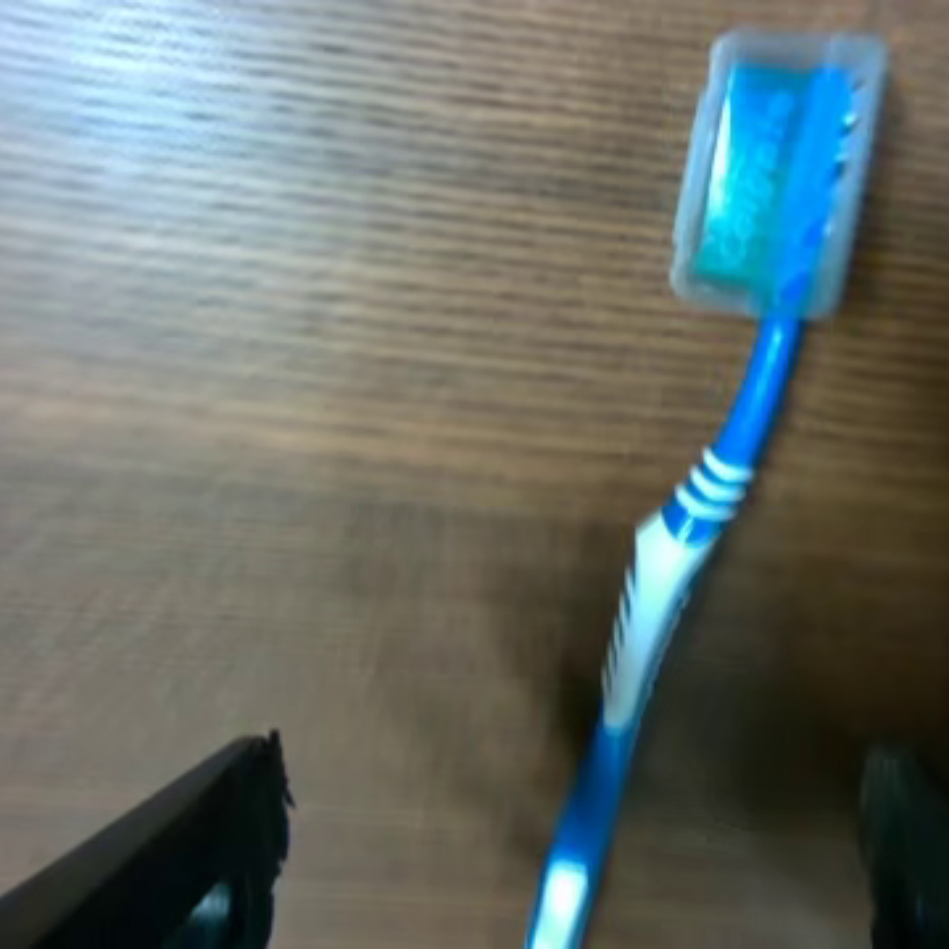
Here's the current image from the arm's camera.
Operator: Calculate the tool-frame translation, excluding approach, that aligns the gripper with the blue toothbrush at (792, 222). (in centimeters) A rough figure will do.
Robot: right by 3 centimeters; up by 5 centimeters
Operator: depth of the blue toothbrush at (792, 222)
(in centimeters) A rough figure will do.
Robot: 12 centimeters
